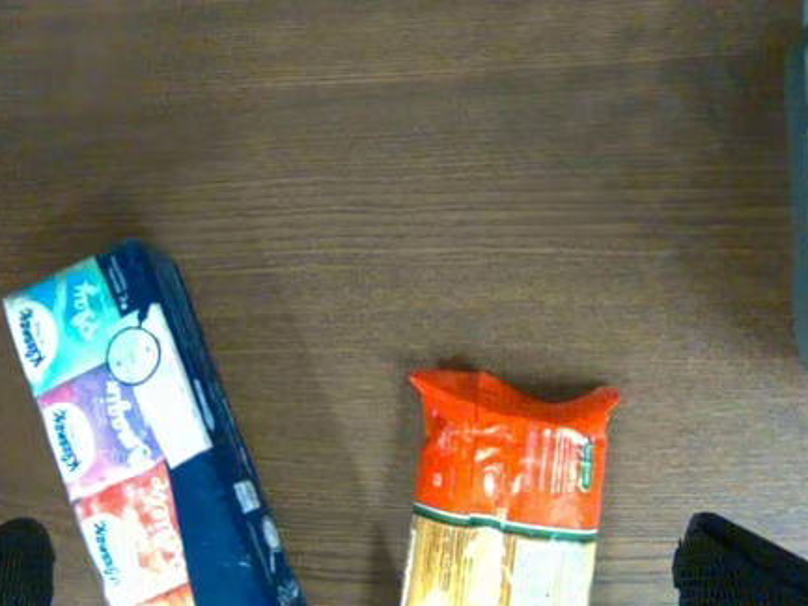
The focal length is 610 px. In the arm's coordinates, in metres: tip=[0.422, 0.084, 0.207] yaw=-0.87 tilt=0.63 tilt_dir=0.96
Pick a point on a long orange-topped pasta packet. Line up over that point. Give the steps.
Long orange-topped pasta packet: pixel (512, 478)
Where the gripper would land: (452, 470)
Error right in the picture ≈ 0.026 m
Error up in the picture ≈ -0.003 m
Picture right, in the arm's axes = (cos(yaw), sin(yaw)) = (cos(-0.87), sin(-0.87)) = (0.645, -0.764)
Picture up, in the arm's axes = (-sin(yaw), cos(yaw)) = (0.764, 0.645)
Move = error right × picture right + error up × picture up = 0.026 × (0.645, -0.764) + (-0.003) × (0.764, 0.645) = (0.014, -0.022) m
Target = tip + move = (0.422, 0.084) + (0.014, -0.022) = (0.436, 0.062) m
Distance to move = √(0.014² + (-0.022)²) = 0.026 m
Lined up before the move (within 0.02 m)? 0.026 ≥ 0.02, so no
